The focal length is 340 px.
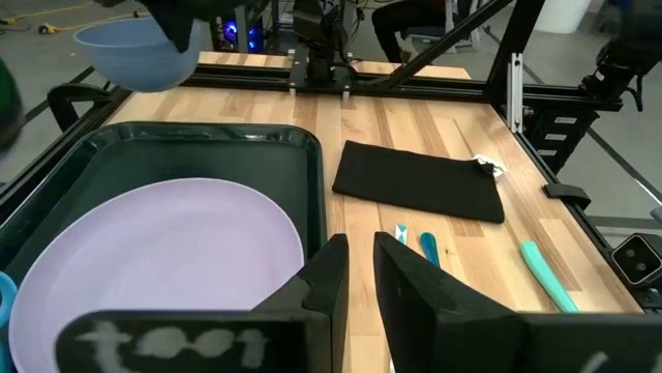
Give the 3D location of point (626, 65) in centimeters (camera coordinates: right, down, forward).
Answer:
(58.2, -24.6, 65.8)

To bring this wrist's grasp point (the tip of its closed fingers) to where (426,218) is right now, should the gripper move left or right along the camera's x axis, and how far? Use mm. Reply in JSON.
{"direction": "right", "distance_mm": 114}

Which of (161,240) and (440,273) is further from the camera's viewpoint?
(161,240)

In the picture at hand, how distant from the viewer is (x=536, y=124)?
29.22 inches

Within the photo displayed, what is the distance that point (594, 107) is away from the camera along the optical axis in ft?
2.332

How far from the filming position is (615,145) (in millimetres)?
2403

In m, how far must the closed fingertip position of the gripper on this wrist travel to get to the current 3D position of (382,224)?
0.326

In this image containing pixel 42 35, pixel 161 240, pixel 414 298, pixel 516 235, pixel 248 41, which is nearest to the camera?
pixel 414 298

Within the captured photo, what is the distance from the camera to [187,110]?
1.997 ft

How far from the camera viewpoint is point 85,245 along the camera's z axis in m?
0.344

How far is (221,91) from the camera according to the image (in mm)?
670

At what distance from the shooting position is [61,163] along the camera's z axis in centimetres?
44.3

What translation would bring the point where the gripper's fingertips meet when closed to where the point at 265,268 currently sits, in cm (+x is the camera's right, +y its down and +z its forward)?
(-8.1, 6.4, 24.3)

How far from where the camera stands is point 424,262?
3.21 inches

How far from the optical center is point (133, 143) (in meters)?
0.514

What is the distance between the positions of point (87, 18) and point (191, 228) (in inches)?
168.66

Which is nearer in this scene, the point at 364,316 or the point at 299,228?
the point at 364,316

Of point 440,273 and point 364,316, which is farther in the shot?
point 364,316

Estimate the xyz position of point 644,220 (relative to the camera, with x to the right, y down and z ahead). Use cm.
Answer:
(171.5, 16.5, 182.4)

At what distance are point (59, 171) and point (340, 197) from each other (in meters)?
0.368

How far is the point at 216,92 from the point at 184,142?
18.5 centimetres

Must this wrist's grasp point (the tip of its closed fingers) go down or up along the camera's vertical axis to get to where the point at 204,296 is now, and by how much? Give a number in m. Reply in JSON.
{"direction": "down", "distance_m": 0.086}

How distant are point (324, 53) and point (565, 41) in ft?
14.405

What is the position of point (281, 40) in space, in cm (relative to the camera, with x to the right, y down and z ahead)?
(-43.3, -125.9, 282.5)

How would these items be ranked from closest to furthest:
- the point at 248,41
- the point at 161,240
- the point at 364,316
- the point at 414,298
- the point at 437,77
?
the point at 414,298 → the point at 364,316 → the point at 161,240 → the point at 437,77 → the point at 248,41

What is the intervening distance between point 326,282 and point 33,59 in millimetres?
3755

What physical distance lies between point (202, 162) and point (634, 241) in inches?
21.88
